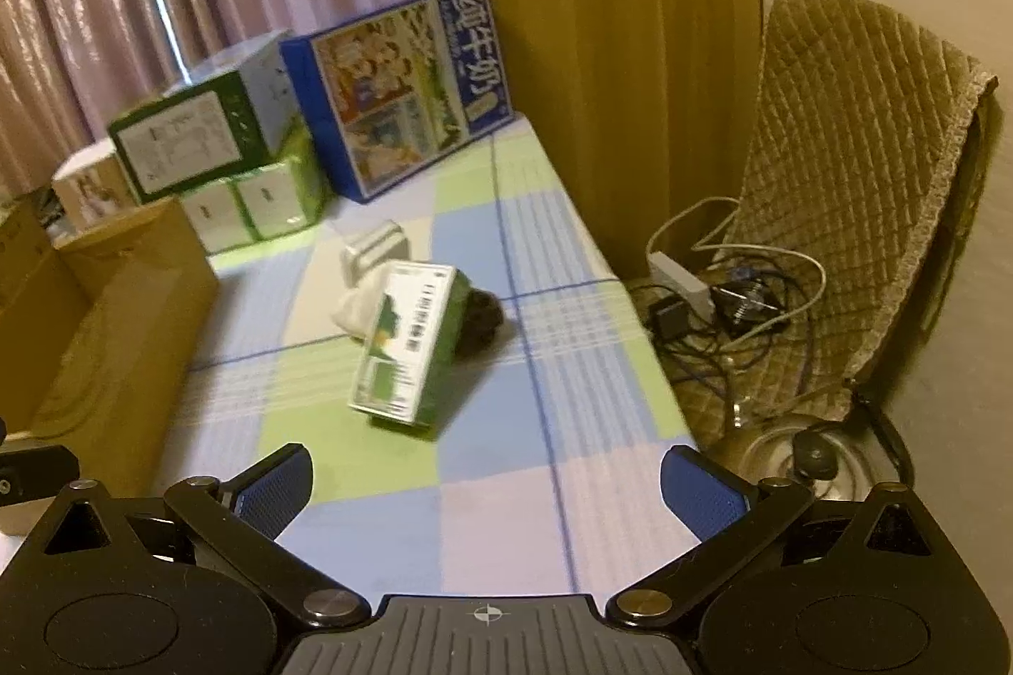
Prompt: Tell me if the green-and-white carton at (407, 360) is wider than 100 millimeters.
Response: nope

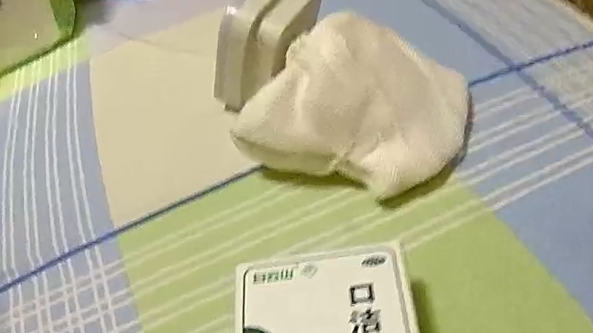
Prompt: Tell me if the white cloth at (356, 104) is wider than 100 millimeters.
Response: nope

